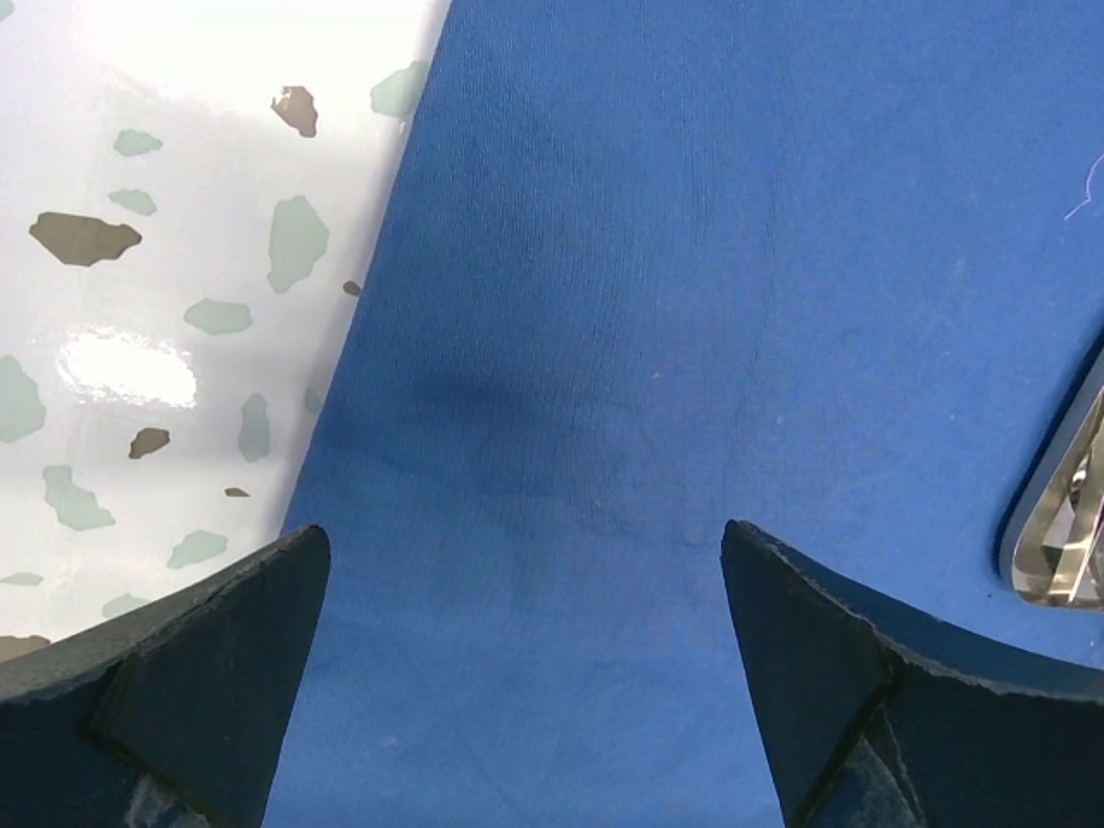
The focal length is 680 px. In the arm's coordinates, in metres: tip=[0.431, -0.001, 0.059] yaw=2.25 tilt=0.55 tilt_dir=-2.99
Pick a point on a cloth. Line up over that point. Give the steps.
Cloth: at (721, 259)
Going straight down, the gripper lands at: (488, 458)
Error right in the picture ~ 0.067 m
Error up in the picture ~ 0.051 m
Picture right, in the arm's axes = (cos(yaw), sin(yaw)) = (cos(2.25), sin(2.25)) = (-0.628, 0.778)
Picture up, in the arm's axes = (-sin(yaw), cos(yaw)) = (-0.778, -0.628)
Move = error right * picture right + error up * picture up = 0.067 * (-0.628, 0.778) + 0.051 * (-0.778, -0.628) = (-0.082, 0.020) m
New position = tip + move = (0.431, -0.001) + (-0.082, 0.020) = (0.349, 0.019) m
Distance to move = sqrt((-0.082)**2 + 0.020**2) = 0.084 m
Already lined up (within 0.02 m)? 0.084 >= 0.02, so no
